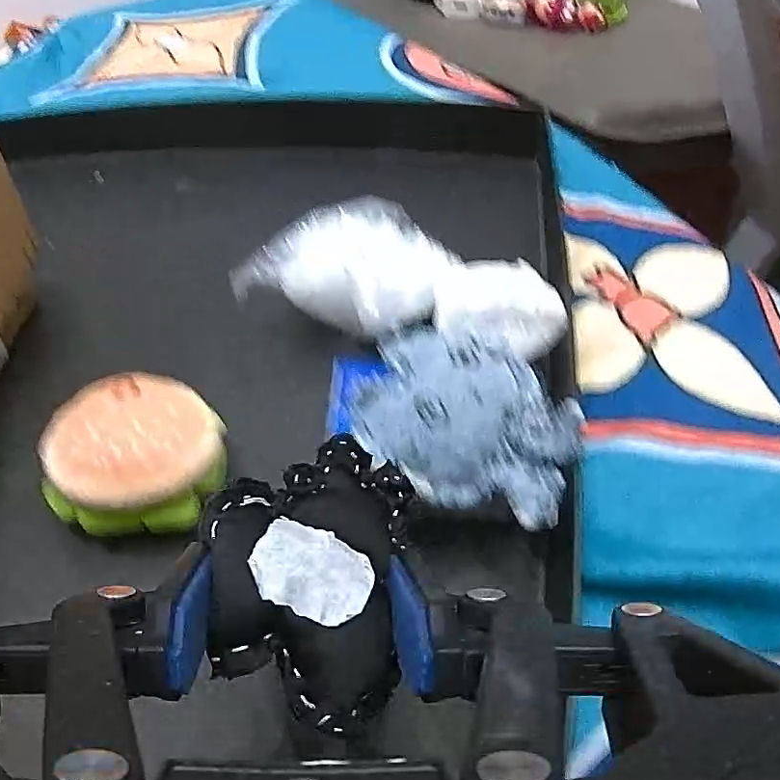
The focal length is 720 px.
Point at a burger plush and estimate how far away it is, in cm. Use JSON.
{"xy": [129, 451], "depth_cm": 22.0}
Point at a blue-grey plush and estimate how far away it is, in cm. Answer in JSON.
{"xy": [462, 418], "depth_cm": 20.2}
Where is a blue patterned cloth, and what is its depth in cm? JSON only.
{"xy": [765, 427], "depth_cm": 23.2}
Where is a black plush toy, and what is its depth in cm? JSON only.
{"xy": [307, 582], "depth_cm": 12.2}
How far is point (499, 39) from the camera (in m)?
0.595
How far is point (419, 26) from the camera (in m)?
0.630
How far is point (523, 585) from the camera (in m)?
0.208
